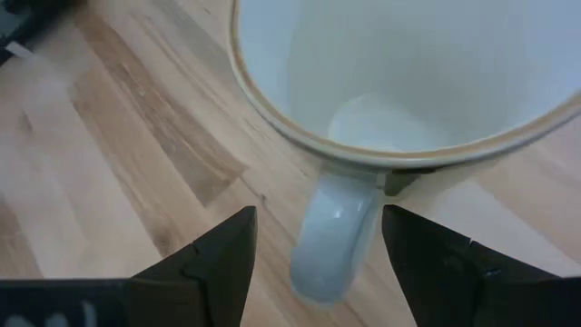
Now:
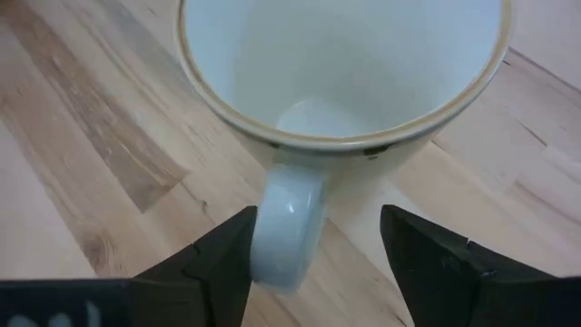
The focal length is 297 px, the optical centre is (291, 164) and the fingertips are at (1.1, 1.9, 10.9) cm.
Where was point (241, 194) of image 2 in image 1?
[300, 188]
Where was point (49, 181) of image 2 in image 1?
[123, 177]
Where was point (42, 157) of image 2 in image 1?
[116, 155]
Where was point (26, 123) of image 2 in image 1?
[102, 125]
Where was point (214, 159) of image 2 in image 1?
[272, 154]
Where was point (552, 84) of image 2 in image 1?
out of view
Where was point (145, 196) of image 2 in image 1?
[207, 191]
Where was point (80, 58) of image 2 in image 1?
[144, 62]
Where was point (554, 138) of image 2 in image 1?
out of view
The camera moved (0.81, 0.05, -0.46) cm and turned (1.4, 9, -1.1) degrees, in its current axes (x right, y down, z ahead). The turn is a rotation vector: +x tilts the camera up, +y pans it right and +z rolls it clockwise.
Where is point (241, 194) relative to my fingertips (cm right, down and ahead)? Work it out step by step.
Match in image 1: (300, 188)
Lens distortion: small
Corrected for the turn = (300, 188) rotated by (-1.4, -9, 1.1) degrees = (253, 195)
Shift in x = 253 - 241 = 12 px
Pixels from centre = 253 - 291 = -38 px
Depth = (focal length · move right - pixels from centre · move ahead) / shift = (297 · 0.81 - (-38) · (-0.46)) / 12 = (240.57 - 17.48) / 12 = 223.09 / 12 = 18.6 cm
Right of the camera = (x - centre x) · depth / focal length = (241 - 291) · 18.6 / 297 = -3.1 cm
Down from the camera = (y - centre y) · depth / focal length = (194 - 164) · 18.6 / 297 = 1.9 cm
From the fingertips = (right, down, depth) - fingertips = (-3.1, 1.9, 18.6) - (1.1, 1.9, 10.9) = (-4.2, 0.0, 7.7) cm
Between the fingers? no
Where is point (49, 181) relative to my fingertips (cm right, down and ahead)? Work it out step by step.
Match in image 1: (123, 177)
Lens distortion: small
Corrected for the turn = (123, 177) rotated by (-1.4, -9, 1.1) degrees = (54, 182)
Shift in x = 54 - 49 = 5 px, too small to triangulate
Estimated depth ≈ 20.9 cm
Right of the camera ≈ -17.3 cm
Down from the camera ≈ 1.2 cm
From the fingertips = (right, down, depth) - fingertips = (-17.3, 1.2, 20.9) - (1.1, 1.9, 10.9) = (-18.4, -0.7, 10.0) cm
Between the fingers? no
